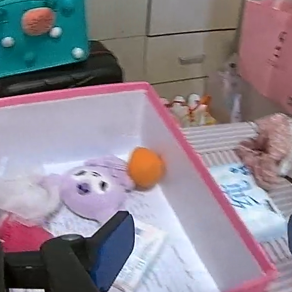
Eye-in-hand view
**Question:** The pink box seen at (x=209, y=180) — depth?
**Answer:** 341 mm

**Question:** Can you see whether the orange ball seen at (x=145, y=166) or the spot at (x=174, y=69) is farther from the camera?
**Answer:** the spot at (x=174, y=69)

**Question:** Looking at this photo, what's the depth of the blue tissue pack seen at (x=247, y=199)?
**Answer:** 447 mm

**Question:** Identify the one closer to the camera: the pink paper bag seen at (x=278, y=57) or the purple plush seen at (x=93, y=190).
**Answer:** the purple plush

**Question:** I want to know how far the pink dress seen at (x=273, y=143) is from the camera.
**Answer:** 445 mm

**Question:** Is the teal felt bag seen at (x=29, y=31) nearer to the point the photo was taken from than the spot at (x=224, y=2)?
**Answer:** yes

**Question:** Which one is closer up, the spot at (x=183, y=87) or the spot at (x=15, y=216)?
**Answer:** the spot at (x=15, y=216)

**Question:** Straight-line distance, the pink paper bag seen at (x=278, y=57) to the blue tissue pack seen at (x=247, y=199)?
**Answer:** 674 mm

